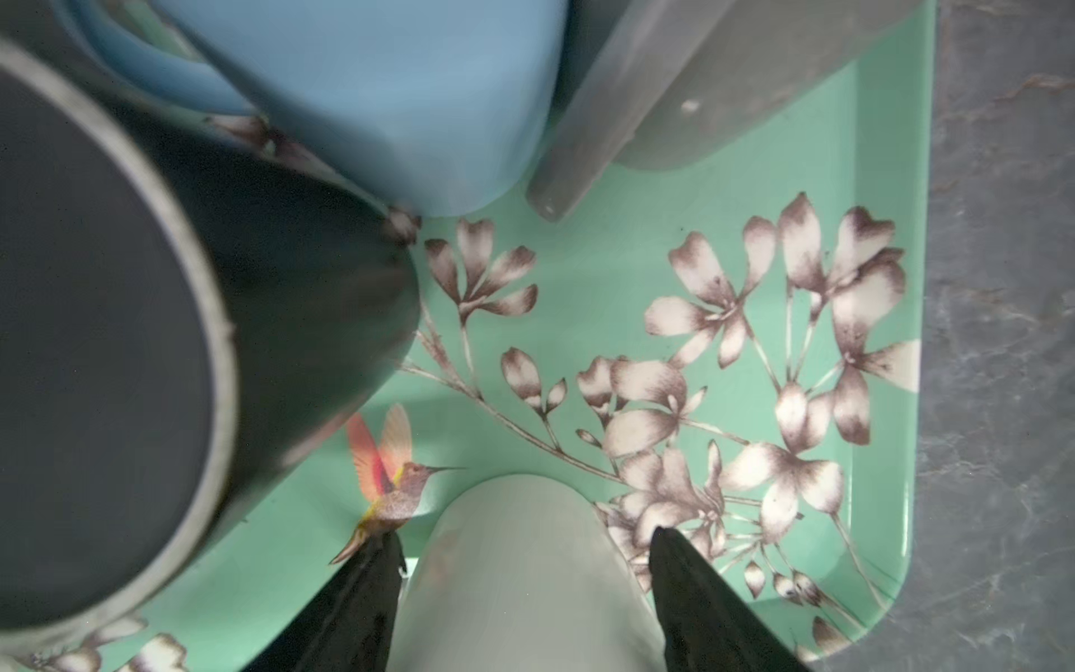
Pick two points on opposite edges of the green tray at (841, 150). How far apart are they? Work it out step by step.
Actual span: about 18.4 cm
Edges: (428, 309), (919, 332)
Apparent span = sqrt((919 - 428)^2 + (332 - 309)^2) = 492 px
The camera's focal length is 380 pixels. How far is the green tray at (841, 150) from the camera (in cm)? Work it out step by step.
Distance = focal length * actual span / apparent span = 380 * 18.4 / 492 = 14.2 cm
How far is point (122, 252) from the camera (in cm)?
4.6
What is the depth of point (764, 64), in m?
0.075
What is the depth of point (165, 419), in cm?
5.0
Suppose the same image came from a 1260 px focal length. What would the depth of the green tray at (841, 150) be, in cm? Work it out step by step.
Distance = focal length * actual span / apparent span = 1260 * 18.4 / 492 = 47.1 cm
